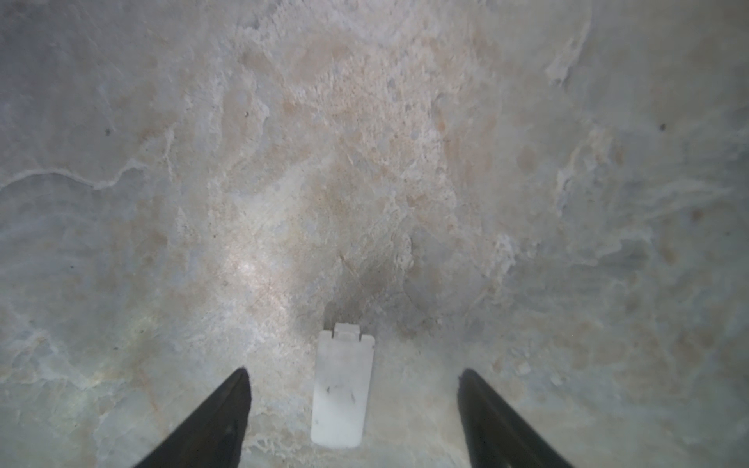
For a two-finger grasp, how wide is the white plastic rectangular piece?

About 2.4 cm.

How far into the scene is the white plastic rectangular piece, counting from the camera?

About 11.4 cm.

